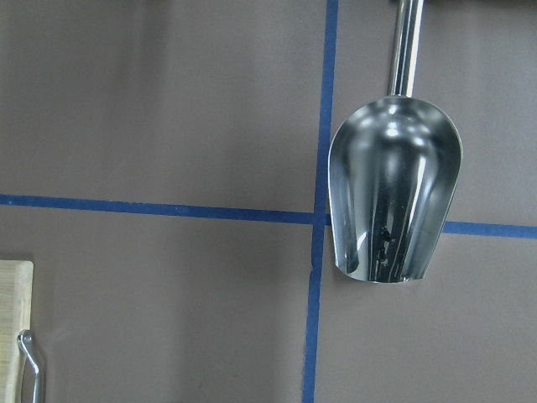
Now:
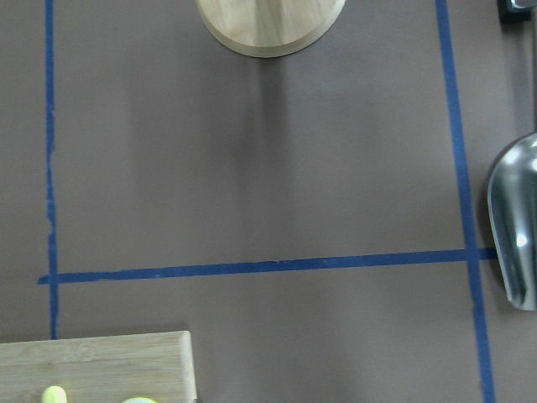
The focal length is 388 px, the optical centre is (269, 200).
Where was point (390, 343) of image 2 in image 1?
[226, 298]
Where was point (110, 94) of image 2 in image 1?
out of view
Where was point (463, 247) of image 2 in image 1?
[312, 210]
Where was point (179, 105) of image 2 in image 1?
[58, 29]
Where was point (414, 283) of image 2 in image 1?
[260, 241]
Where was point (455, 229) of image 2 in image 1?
[307, 192]
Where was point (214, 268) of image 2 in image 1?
[67, 201]
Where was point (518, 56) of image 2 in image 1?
[400, 27]
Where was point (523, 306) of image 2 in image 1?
[351, 274]
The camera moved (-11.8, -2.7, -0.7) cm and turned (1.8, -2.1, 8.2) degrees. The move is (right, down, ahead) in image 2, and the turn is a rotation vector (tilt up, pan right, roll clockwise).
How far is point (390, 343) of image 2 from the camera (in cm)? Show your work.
In image 1: (226, 298)
Lens distortion: small
With the camera's turn undone = (226, 298) rotated by (-1.8, 2.1, -8.2) degrees = (255, 315)
Disparity in x = 255 - 390 = -135 px
Pixels from centre = 255 - 269 = -14 px
Depth = (focal length * move right - pixels from centre * move ahead) / disparity = (388 * (-11.8) - (-14) * (-0.7)) / (-135) = (-4578.4 - 9.8) / (-135) = -4588.2 / (-135) = 34.0 cm
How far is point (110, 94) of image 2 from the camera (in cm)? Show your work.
In image 1: out of view, so can't triangulate
Depth by eye ≈ 40.4 cm
